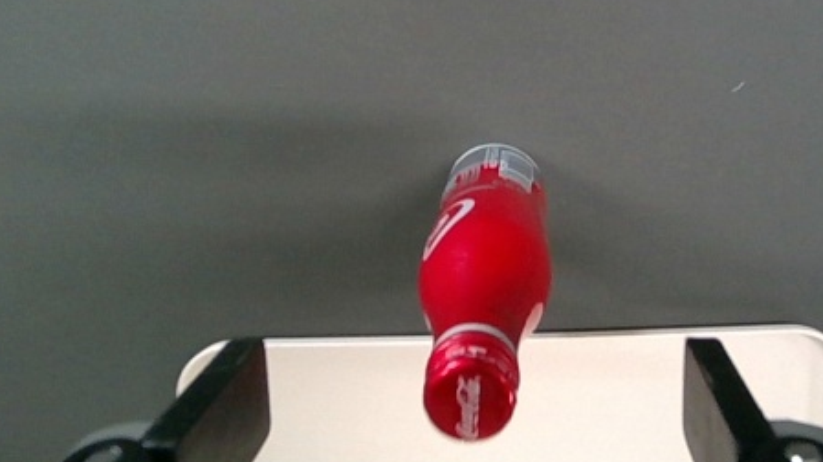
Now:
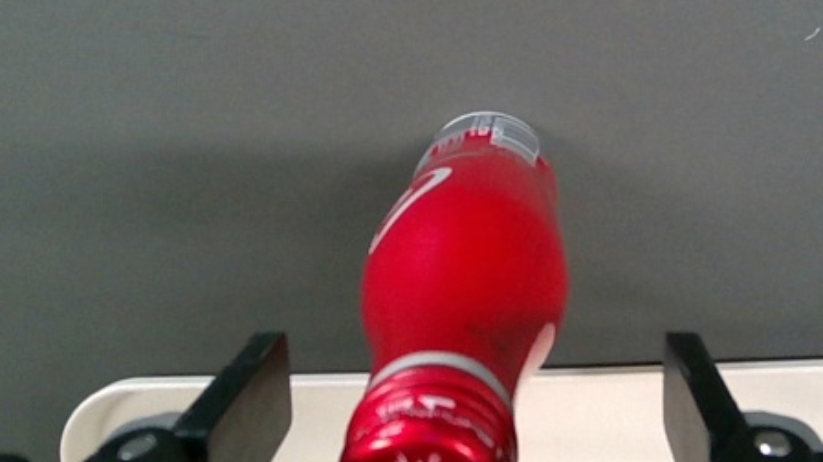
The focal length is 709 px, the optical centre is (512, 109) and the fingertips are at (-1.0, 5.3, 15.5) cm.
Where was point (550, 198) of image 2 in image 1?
[541, 217]
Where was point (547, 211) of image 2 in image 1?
[539, 229]
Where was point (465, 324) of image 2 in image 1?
[490, 307]
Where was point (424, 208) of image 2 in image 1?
[459, 232]
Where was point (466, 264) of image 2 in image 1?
[483, 272]
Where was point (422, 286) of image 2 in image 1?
[462, 284]
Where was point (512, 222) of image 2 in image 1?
[517, 242]
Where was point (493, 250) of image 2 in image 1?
[500, 262]
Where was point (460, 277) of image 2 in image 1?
[480, 280]
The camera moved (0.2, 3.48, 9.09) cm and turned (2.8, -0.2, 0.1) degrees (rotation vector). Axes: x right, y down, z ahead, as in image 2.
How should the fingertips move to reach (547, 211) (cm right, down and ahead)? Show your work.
Same point in image 1: (539, 229)
Lens distortion: small
Without the rotation = (539, 229) rotated by (-2.8, 0.2, -0.1) degrees = (542, 265)
Parallax in y = 265 - 211 = 54 px
Pixels from centre = 265 - 109 = 156 px
Depth = (focal length · move down - pixels from centre · move ahead) / parallax = (709 · 3.48 - 156 · 9.09) / 54 = (2467.32 - 1418.04) / 54 = 1049.28 / 54 = 19.4 cm
Right of the camera = (x - centre x) · depth / focal length = (547 - 512) · 19.4 / 709 = 1.0 cm
Down from the camera = (y - centre y) · depth / focal length = (211 - 109) · 19.4 / 709 = 2.8 cm
From the fingertips = (right, down, depth) - fingertips = (1.0, 2.8, 19.4) - (-1.0, 5.3, 15.5) = (2.0, -2.5, 3.9) cm
Between the fingers? no
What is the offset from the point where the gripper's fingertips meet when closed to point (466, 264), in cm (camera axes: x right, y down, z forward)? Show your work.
Same point in image 1: (483, 272)
Lens distortion: small
Without the rotation = (483, 272) rotated by (-2.8, 0.2, -0.1) degrees = (485, 309)
Parallax in y = 309 - 264 = 45 px
Pixels from centre = 309 - 109 = 200 px
Depth = (focal length · move down - pixels from centre · move ahead) / parallax = (709 · 3.48 - 200 · 9.09) / 45 = (2467.32 - 1818) / 45 = 649.32 / 45 = 14.4 cm
Right of the camera = (x - centre x) · depth / focal length = (466 - 512) · 14.4 / 709 = -0.9 cm
Down from the camera = (y - centre y) · depth / focal length = (264 - 109) · 14.4 / 709 = 3.1 cm
From the fingertips = (right, down, depth) - fingertips = (-0.9, 3.1, 14.4) - (-1.0, 5.3, 15.5) = (0.1, -2.2, -1.1) cm
Between the fingers? no
